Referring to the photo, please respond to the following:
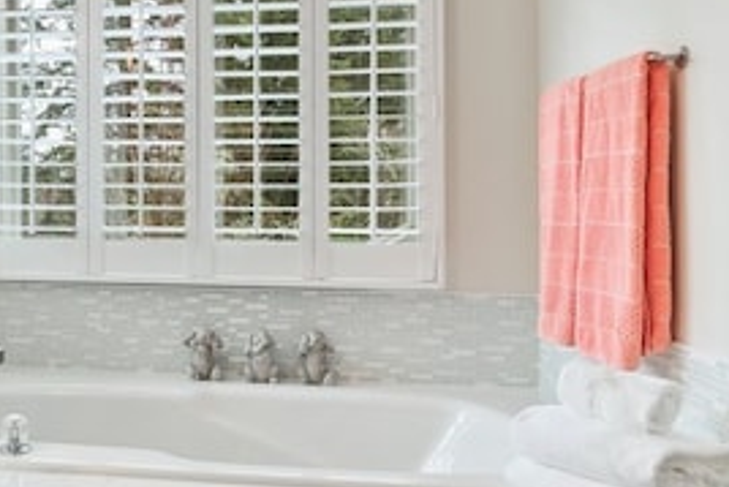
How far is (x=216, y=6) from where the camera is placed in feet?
9.15

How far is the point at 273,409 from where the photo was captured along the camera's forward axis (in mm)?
2733

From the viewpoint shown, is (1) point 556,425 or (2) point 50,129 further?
(2) point 50,129

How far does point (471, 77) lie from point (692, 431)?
1364 mm

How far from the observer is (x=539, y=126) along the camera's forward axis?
2.81 metres

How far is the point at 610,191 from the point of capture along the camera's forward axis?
2.19m

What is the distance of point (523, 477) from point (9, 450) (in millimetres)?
1229

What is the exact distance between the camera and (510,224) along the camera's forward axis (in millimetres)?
2950

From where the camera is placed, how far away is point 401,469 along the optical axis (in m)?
2.75

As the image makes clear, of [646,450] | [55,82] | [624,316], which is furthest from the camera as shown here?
[55,82]

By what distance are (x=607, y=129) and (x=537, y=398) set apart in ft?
3.26

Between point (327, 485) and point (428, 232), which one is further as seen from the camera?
point (428, 232)

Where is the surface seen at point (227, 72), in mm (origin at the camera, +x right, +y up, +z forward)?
(-466, 574, 2780)

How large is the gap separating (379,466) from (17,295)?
138 cm

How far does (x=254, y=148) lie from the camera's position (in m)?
2.79

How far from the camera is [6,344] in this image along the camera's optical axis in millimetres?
2856

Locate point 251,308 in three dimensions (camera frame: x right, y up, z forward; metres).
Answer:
(-0.40, -0.23, 2.90)

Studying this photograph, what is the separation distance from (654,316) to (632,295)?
7cm

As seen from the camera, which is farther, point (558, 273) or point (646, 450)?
point (558, 273)

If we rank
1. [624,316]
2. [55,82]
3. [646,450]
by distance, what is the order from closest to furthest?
[646,450]
[624,316]
[55,82]

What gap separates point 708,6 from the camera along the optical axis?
1.94 m

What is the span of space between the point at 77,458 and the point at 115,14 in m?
1.57

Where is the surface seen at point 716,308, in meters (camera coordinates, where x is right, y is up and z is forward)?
(0.69, -0.13, 1.94)
